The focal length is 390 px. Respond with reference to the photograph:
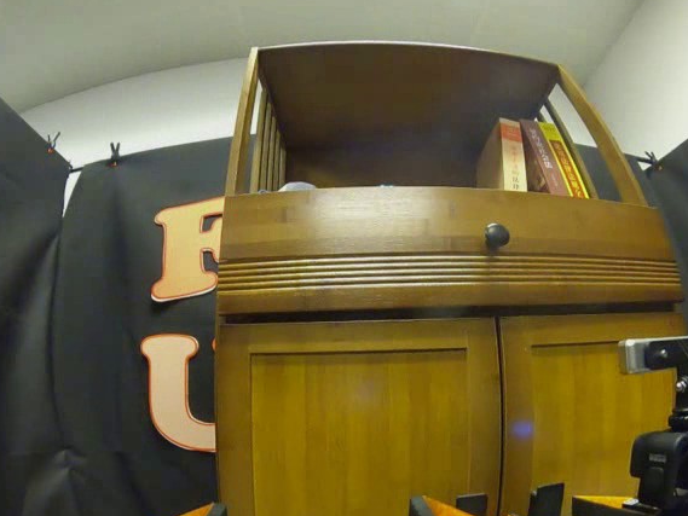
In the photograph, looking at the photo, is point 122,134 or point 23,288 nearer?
point 23,288

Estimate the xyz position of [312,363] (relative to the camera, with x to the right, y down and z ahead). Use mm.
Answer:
(-29, 111, 346)

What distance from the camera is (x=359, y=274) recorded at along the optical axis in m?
0.370

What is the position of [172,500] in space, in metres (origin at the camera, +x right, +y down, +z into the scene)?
(-0.418, 0.654, 0.693)

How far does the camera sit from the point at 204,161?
3.510 feet

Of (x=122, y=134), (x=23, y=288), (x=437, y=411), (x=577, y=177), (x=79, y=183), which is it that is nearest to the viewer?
(x=437, y=411)

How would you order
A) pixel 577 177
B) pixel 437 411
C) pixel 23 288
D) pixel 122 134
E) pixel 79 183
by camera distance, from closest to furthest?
pixel 437 411, pixel 577 177, pixel 23 288, pixel 79 183, pixel 122 134

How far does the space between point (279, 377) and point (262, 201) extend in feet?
0.707

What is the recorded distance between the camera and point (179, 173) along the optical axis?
1.056 metres

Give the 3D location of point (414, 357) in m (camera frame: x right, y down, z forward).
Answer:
(0.067, 0.104, 0.349)

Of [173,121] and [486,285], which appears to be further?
[173,121]

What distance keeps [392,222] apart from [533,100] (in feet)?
1.968

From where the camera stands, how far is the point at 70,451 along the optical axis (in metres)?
0.639

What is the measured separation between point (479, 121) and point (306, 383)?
2.483ft

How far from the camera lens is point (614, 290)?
14.19 inches

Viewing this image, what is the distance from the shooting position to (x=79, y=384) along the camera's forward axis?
739 millimetres

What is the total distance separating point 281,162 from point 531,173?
0.528 m

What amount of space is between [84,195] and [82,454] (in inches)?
33.87

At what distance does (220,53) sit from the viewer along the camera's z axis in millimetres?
1876

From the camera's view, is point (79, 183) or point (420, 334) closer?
point (420, 334)

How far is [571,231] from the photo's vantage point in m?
0.393

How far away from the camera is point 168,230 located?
94.6cm

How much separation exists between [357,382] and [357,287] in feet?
0.336
